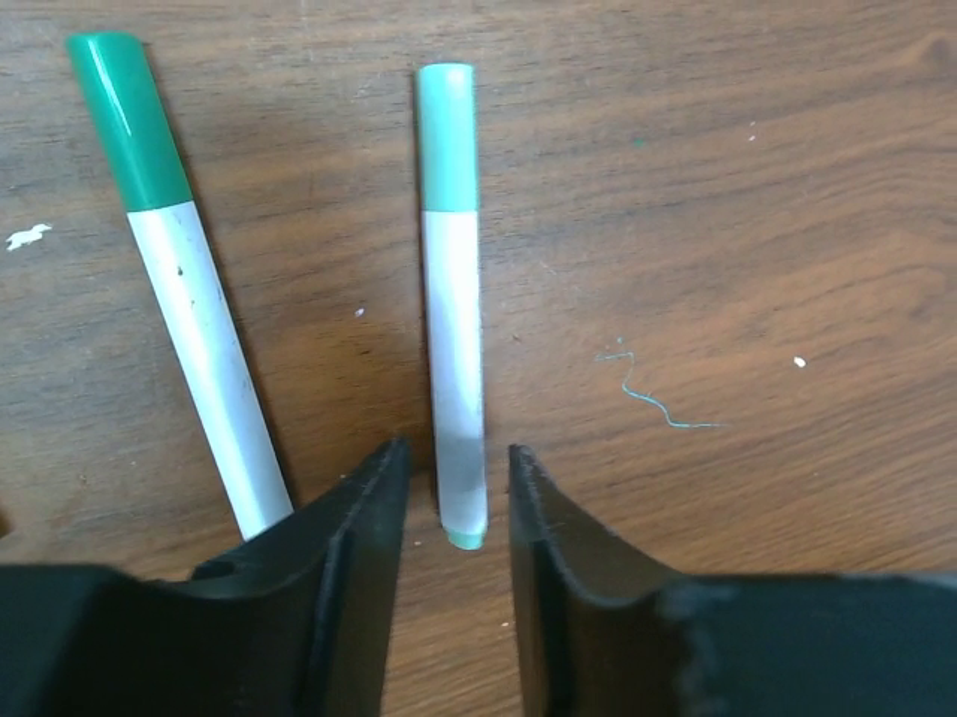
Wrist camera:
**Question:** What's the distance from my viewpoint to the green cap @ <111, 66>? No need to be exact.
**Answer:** Approx. 0.10 meters.

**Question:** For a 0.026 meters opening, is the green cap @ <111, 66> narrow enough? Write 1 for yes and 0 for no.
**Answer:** 1

